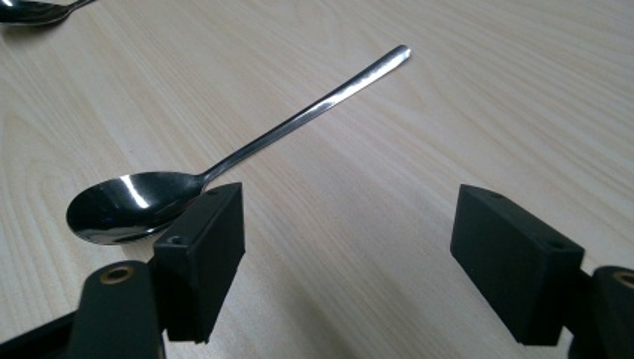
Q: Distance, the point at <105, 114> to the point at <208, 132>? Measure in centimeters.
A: I'd say 6.0 centimeters.
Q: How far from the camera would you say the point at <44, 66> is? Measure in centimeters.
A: 19.3 centimeters from the camera.
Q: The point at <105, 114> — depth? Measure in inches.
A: Maybe 6.9 inches.
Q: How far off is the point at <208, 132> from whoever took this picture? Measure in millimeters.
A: I'd estimate 166 millimeters.
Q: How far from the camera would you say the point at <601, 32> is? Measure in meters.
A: Roughly 0.191 meters.
